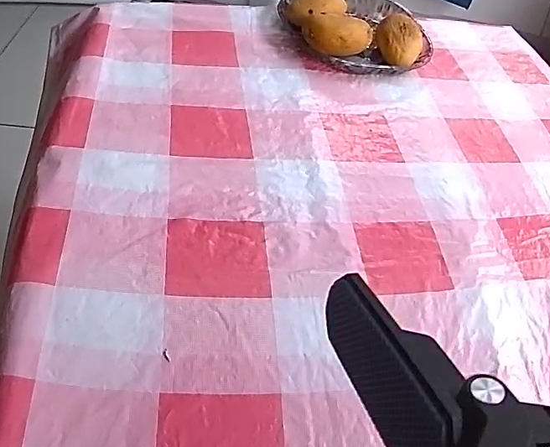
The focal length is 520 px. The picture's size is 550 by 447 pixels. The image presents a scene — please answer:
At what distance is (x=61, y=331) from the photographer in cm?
22.9

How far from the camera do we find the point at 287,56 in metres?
0.429

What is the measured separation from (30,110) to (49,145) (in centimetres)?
77.3

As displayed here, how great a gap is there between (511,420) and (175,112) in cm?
32.2

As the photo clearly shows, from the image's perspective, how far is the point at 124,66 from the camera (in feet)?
1.251

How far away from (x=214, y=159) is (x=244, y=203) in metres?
0.041

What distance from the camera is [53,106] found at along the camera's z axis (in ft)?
1.130

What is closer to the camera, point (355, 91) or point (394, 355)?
point (394, 355)

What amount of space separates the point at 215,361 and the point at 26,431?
9.1 cm

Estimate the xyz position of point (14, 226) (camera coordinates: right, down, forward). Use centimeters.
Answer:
(-15.3, 0.5, 28.0)

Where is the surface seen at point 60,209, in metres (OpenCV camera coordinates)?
(-0.121, -0.007, 0.277)

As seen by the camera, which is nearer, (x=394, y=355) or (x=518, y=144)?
(x=394, y=355)

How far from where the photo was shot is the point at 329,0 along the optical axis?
1.468 ft

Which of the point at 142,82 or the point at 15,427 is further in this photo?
the point at 142,82

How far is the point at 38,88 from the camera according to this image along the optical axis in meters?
1.021

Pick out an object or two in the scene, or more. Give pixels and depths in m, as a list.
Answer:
- red-and-white checked cloth [288,194]: 0.323 m

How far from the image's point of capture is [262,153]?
34.4 cm

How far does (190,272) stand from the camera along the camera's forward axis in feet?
0.885
